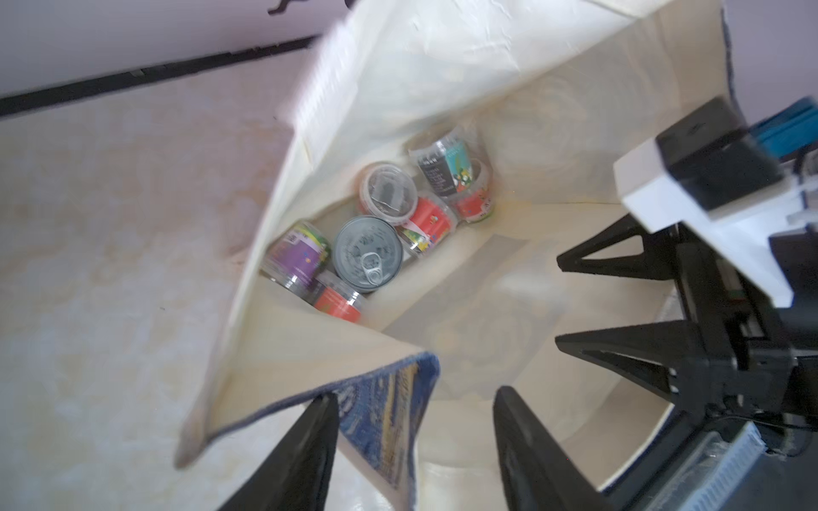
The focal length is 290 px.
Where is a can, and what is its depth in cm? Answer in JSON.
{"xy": [367, 254], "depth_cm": 30.1}
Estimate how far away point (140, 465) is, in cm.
28.0
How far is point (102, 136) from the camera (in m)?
0.339
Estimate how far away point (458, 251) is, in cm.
37.5
